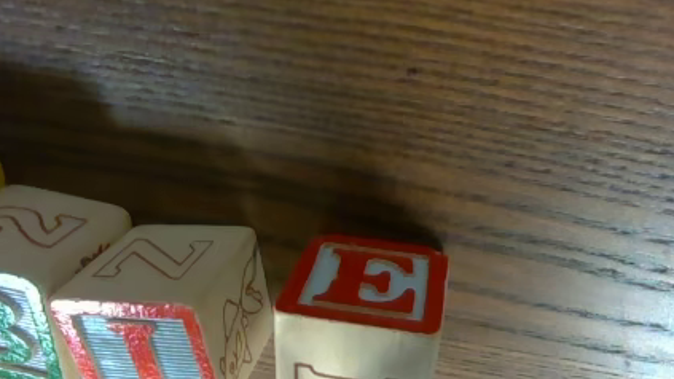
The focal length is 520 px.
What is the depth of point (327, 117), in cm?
10.2
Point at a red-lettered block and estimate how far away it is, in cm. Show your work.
Location: (362, 300)
Edge pixels: (276, 329), (437, 351)
Span in pixels = √((437 - 276)² + (351 - 329)²) = 162 px
True span ≈ 2.9 cm
Depth = focal length × true span / span in pixels = 520 × 2.9 / 162 = 9.3 cm
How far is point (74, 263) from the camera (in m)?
0.103
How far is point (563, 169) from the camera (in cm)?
10.2
